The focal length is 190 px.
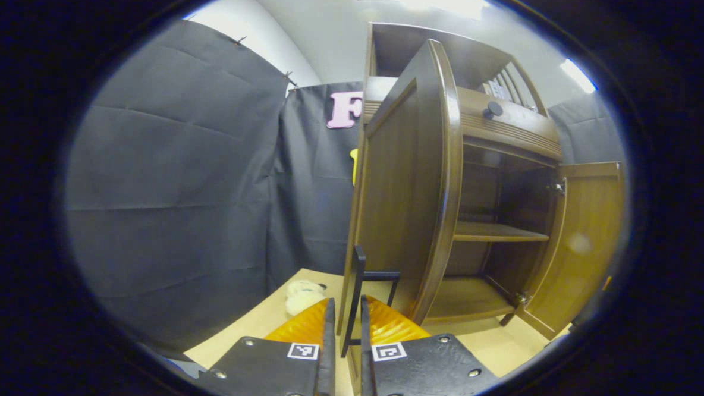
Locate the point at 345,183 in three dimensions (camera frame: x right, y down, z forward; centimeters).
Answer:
(-4.2, -10.2, 117.0)

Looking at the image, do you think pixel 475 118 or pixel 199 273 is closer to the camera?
pixel 475 118

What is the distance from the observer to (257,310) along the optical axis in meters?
0.48

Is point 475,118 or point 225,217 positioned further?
point 225,217

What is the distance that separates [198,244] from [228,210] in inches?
10.56

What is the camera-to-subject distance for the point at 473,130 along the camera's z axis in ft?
1.14

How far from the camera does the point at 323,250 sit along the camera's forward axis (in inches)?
46.14

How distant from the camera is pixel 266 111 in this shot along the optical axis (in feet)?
3.58

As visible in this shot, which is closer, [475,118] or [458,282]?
[475,118]

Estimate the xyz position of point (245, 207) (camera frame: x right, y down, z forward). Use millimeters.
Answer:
(-612, 59, 979)

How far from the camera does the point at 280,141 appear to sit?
122.0 centimetres

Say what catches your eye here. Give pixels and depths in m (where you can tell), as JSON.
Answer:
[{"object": "wooden table", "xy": [241, 333]}, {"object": "shelf", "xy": [497, 233], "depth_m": 0.409}, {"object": "shoe cabinet", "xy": [497, 132], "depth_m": 0.337}]

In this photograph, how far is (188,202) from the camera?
61.6 cm

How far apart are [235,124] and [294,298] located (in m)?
1.02

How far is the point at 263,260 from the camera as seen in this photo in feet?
3.57

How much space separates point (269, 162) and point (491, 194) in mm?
1290

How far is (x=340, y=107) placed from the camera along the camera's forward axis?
1.14 m

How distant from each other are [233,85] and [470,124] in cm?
116.8
